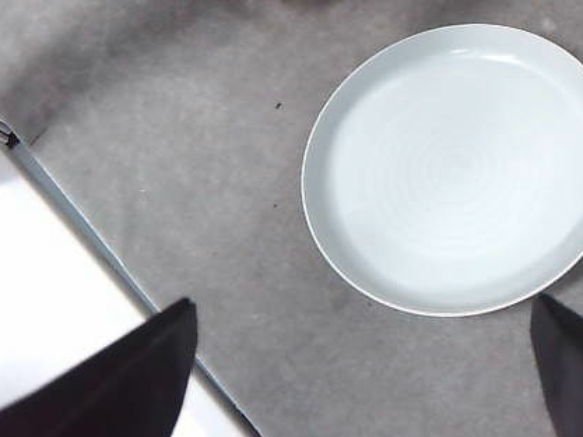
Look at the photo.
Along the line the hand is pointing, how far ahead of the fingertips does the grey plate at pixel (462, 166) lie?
24.7 cm.

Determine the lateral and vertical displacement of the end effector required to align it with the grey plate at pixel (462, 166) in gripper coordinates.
5.9 cm to the right and 6.5 cm down.

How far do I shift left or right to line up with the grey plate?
5.9 cm to the right.

